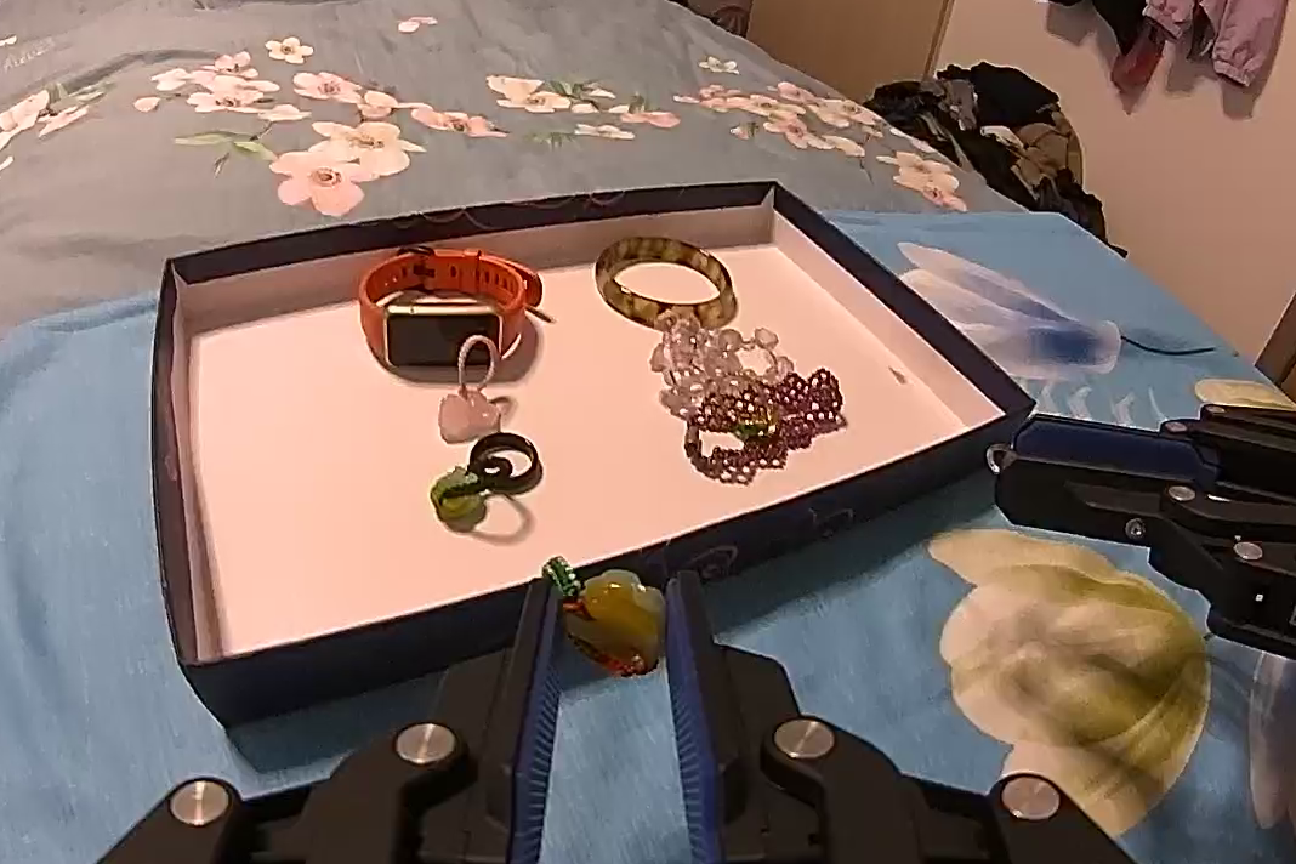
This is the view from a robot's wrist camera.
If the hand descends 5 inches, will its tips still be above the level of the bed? No
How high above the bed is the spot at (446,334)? 0.6 inches
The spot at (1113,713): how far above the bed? 0.0 inches
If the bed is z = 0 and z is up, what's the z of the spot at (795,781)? 4.0 inches
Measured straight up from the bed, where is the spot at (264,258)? 0.8 inches
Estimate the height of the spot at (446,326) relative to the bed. 0.8 inches
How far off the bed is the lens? 7.0 inches
